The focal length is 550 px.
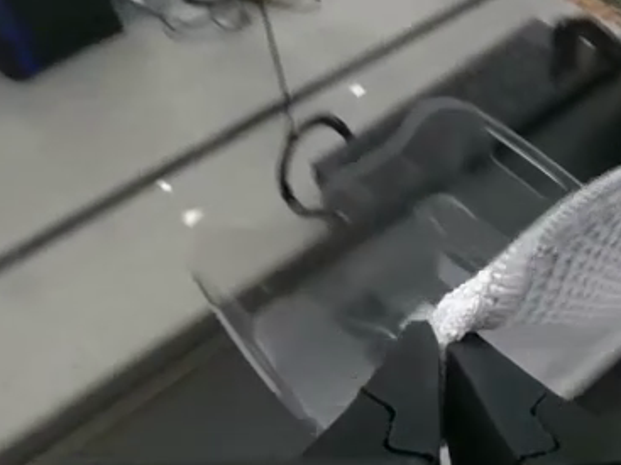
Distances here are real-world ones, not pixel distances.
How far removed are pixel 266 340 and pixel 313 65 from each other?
6.184 ft

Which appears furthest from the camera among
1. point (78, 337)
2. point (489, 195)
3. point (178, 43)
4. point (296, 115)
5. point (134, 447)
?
point (178, 43)

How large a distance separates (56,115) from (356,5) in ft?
4.234

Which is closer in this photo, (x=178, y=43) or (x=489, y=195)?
(x=489, y=195)

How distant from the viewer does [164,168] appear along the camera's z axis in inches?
77.64

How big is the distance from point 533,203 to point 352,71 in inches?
68.38

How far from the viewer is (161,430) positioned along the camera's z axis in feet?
1.441

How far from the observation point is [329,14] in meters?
2.399

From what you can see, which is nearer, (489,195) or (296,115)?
(489,195)

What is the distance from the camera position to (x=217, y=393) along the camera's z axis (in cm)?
44.9

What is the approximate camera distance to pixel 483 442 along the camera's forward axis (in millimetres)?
69

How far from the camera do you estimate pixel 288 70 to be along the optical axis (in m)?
2.206

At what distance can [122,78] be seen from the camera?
2.336 meters

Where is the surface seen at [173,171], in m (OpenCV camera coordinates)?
(-0.455, -0.205, 1.952)

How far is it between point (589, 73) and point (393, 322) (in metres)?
0.378

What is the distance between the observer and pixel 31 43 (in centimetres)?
233.4

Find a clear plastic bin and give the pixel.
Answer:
(401,235)

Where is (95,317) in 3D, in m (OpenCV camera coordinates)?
(-0.595, 0.240, 1.625)
